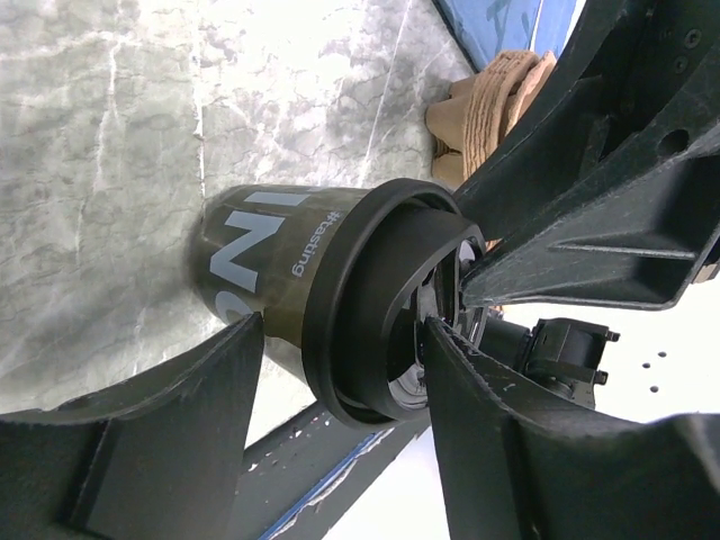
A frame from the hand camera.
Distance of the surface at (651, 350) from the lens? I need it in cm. 66.2 cm
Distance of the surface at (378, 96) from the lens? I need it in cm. 27.3 cm
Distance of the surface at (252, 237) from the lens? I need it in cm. 16.1 cm
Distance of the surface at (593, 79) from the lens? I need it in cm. 16.0 cm
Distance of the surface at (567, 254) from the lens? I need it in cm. 15.3 cm
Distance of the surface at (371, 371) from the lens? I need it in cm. 12.9 cm
